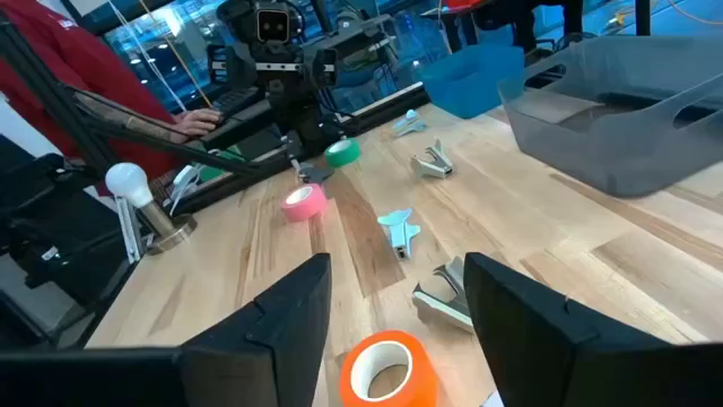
Q1. In gripper-forward terms, how far away is the orange tape roll from the tips, in meters?
A1. 0.107 metres.

Q2. Per the end effector's camera, does it need to go up or down to point at the orange tape roll?
A2. Down.

